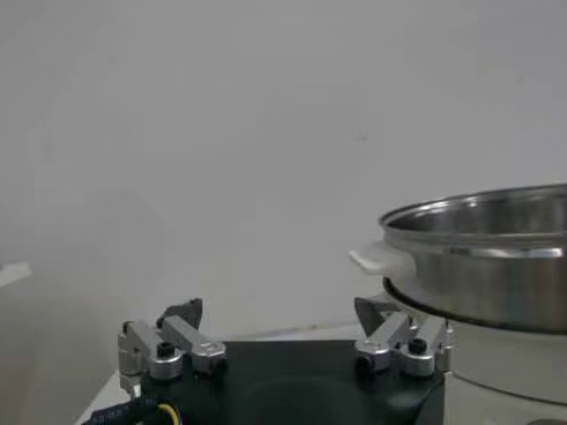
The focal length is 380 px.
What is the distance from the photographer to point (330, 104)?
0.661 meters

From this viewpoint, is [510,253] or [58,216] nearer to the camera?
[510,253]

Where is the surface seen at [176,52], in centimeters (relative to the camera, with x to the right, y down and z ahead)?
(-18.3, -27.1, 63.4)

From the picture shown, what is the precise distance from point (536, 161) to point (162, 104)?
0.663 m

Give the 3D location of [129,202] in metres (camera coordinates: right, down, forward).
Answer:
(-0.272, -0.017, 0.654)

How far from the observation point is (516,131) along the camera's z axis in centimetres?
68.6

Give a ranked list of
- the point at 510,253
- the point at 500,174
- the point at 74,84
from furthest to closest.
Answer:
the point at 500,174 > the point at 74,84 > the point at 510,253

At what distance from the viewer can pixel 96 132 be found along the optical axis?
0.638 metres

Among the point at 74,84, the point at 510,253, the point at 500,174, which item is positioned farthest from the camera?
the point at 500,174

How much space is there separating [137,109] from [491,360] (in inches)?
23.94

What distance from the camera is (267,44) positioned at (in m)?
0.643

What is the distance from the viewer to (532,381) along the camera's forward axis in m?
0.293

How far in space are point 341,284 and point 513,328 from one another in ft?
1.359

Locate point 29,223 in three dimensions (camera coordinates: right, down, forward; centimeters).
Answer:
(-45.4, 2.0, 64.5)

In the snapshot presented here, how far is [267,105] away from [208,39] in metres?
0.148

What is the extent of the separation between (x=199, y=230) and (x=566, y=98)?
0.678 meters

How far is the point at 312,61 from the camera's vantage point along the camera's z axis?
651 mm

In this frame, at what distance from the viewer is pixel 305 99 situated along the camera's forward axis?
0.657m

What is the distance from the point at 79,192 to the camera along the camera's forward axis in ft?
2.119

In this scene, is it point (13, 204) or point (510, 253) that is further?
point (13, 204)

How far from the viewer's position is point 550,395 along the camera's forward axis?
28.9cm

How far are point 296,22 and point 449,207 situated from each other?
0.395 meters
